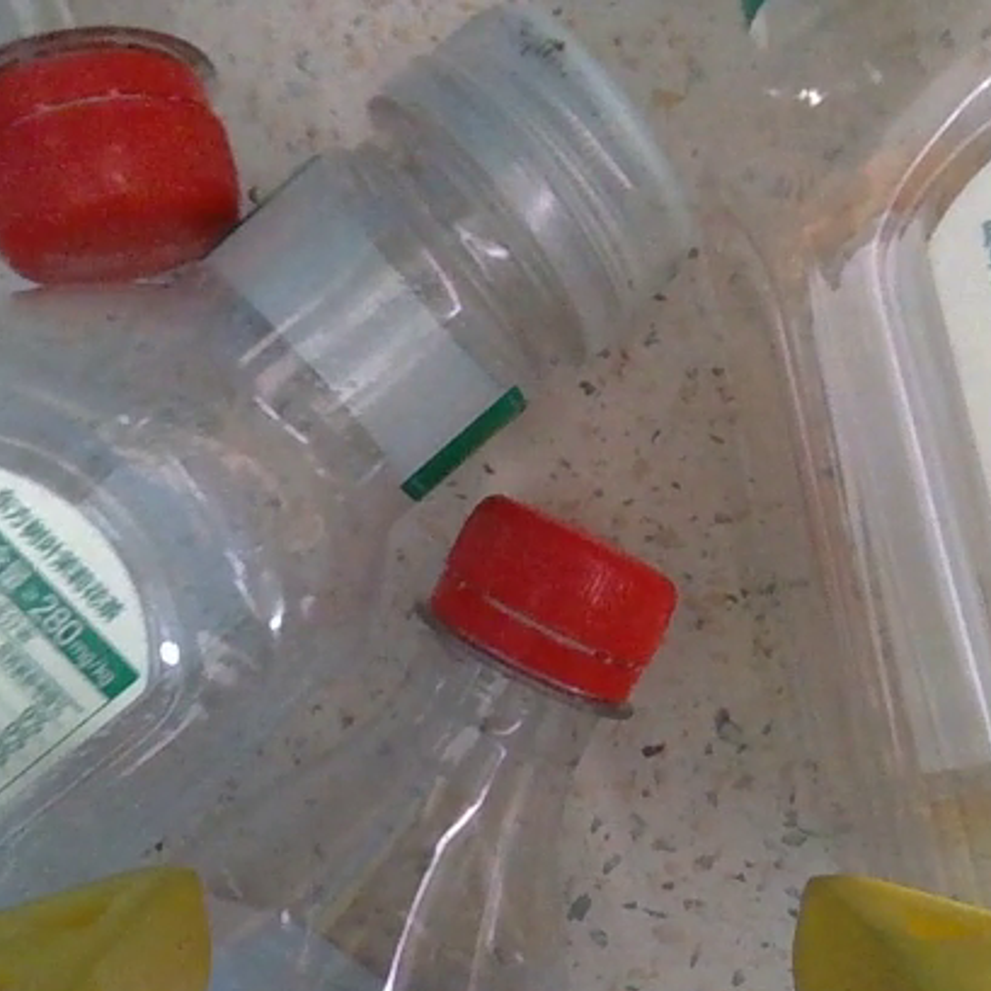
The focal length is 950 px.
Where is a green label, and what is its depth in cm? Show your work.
Pixel: (510, 405)
Edges: (407, 495), (522, 394)
Span in pixels = √((522 - 407)² + (495 - 394)²) = 153 px
Real span ≈ 1.9 cm
Distance = focal length × real span / span in pixels = 950 × 1.9 / 153 = 11.8 cm
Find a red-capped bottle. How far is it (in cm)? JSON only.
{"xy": [78, 110], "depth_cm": 10.1}
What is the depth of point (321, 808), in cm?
15.7
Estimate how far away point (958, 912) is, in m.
0.080
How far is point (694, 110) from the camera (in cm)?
13.3
